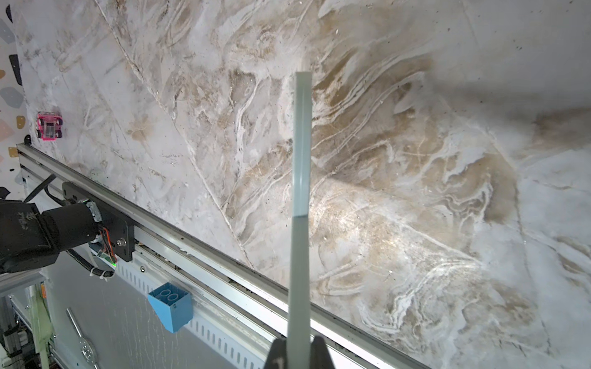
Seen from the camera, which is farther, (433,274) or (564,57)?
(433,274)

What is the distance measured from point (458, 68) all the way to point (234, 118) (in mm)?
198

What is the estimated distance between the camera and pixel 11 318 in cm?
97.7

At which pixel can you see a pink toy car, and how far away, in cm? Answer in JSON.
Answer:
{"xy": [50, 126], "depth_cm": 47.9}

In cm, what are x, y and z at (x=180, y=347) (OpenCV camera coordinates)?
(-17.5, 23.2, 42.2)

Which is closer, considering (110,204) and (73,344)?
(110,204)

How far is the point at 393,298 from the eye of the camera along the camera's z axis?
0.775 feet

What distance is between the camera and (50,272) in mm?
652

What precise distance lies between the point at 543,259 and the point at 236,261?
0.926ft

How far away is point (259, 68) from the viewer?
0.863ft

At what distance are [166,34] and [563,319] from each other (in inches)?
16.48

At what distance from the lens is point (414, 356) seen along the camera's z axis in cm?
23.5

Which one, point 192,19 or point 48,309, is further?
point 48,309

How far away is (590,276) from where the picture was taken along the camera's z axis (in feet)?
0.552

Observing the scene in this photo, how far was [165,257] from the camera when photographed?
40.0 centimetres

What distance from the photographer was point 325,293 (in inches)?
10.66

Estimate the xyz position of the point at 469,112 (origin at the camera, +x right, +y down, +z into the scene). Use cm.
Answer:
(11.5, -4.4, 18.6)

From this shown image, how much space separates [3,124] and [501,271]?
86.1 cm
